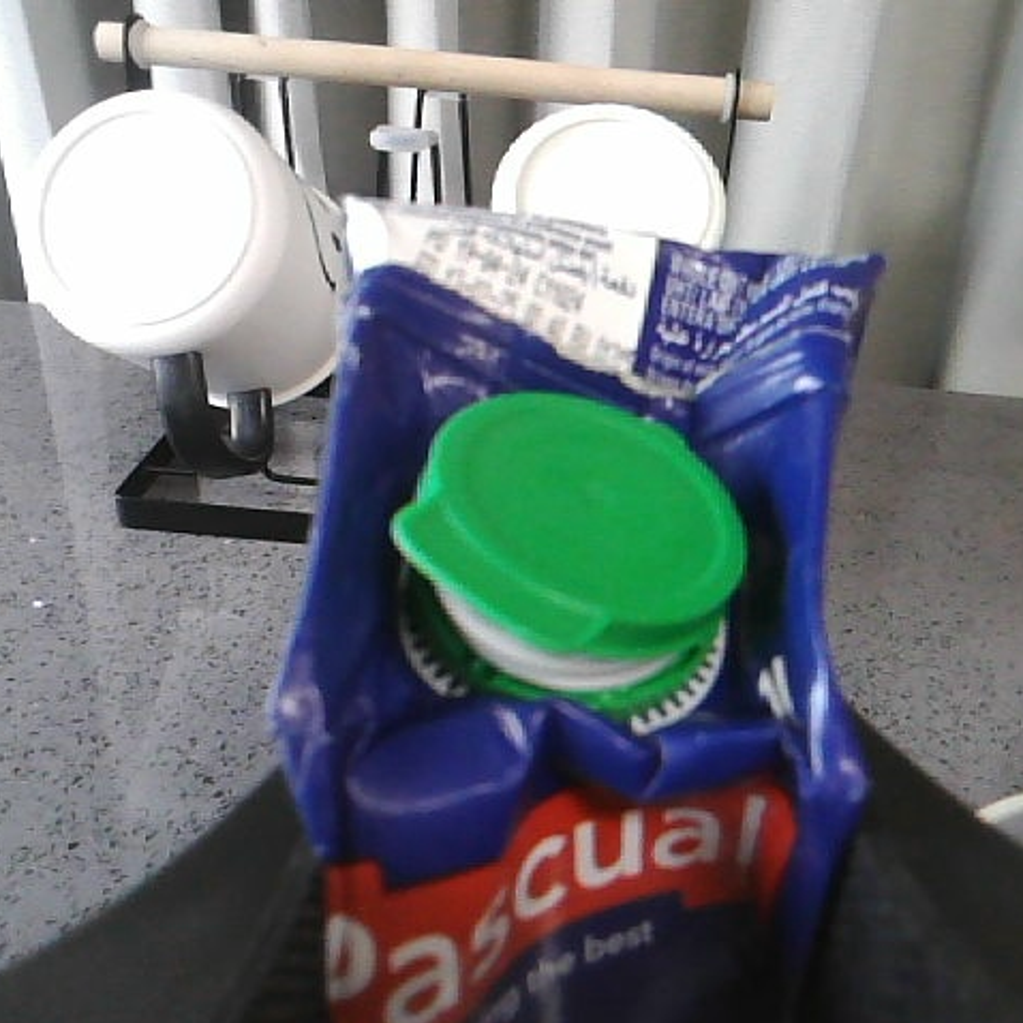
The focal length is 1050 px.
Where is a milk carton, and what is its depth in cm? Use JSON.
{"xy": [585, 709], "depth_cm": 8.9}
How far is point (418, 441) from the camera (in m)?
0.102
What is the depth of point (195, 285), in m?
0.322
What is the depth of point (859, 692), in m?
0.372
